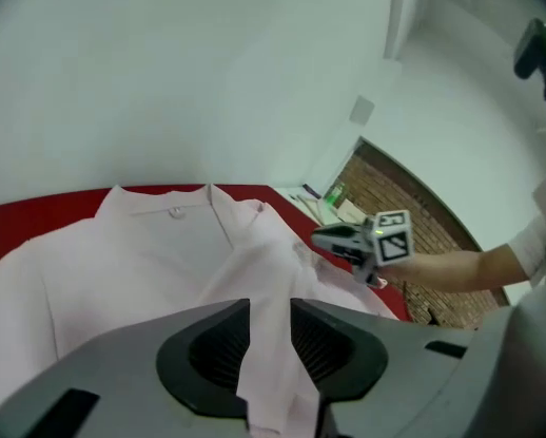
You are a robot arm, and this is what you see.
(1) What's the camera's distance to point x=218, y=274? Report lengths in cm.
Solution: The camera is 19.5 centimeters from point x=218, y=274.
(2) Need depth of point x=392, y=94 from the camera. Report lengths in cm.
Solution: I'd estimate 97.9 centimeters.
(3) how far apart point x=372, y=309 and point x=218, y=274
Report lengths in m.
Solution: Best guess: 0.370 meters.
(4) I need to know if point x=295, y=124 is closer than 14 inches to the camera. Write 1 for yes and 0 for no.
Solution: 0
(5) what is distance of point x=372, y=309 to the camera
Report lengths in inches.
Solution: I'd estimate 12.7 inches.
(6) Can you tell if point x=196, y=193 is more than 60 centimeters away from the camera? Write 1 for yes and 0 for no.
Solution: 0
